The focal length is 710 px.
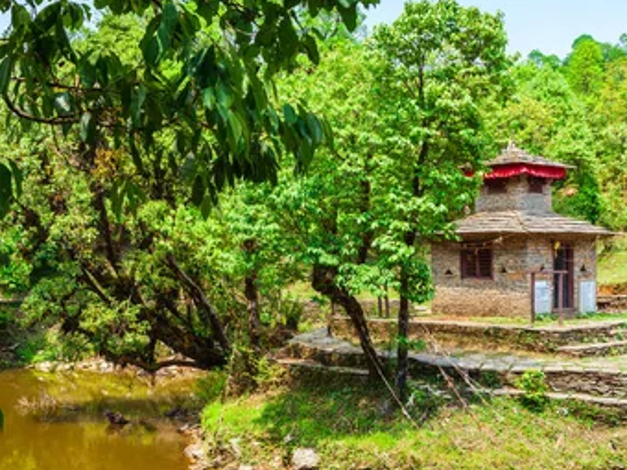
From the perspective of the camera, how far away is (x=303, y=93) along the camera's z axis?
15.0 m

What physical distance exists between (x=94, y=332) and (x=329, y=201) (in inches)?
281

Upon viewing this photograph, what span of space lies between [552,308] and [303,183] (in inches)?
375

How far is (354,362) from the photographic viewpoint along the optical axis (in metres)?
16.4

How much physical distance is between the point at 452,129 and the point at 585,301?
9092 mm

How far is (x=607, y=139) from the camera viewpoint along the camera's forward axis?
3195 centimetres

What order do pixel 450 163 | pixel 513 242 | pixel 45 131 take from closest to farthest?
pixel 450 163, pixel 45 131, pixel 513 242

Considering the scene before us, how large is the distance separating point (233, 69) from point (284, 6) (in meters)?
0.35

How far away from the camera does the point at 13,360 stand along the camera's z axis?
26835mm

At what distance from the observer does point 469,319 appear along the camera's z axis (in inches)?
772

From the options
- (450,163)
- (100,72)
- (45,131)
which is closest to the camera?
(100,72)

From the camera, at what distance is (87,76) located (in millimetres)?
2956

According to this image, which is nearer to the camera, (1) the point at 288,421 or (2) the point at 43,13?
(2) the point at 43,13

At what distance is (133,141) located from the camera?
118 inches

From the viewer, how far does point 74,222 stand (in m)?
17.1

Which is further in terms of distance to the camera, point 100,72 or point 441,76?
point 441,76

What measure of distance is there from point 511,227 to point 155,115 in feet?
56.6

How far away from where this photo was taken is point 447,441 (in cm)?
1250

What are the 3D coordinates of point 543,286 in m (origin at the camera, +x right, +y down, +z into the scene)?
(6.02, 1.37, 18.96)

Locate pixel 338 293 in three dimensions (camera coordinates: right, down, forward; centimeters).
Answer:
(49, 119, 1427)

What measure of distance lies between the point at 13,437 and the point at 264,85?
17.0m

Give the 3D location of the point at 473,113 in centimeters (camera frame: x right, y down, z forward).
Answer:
(298, -227, 1364)

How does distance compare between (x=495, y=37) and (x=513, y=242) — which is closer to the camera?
(x=495, y=37)
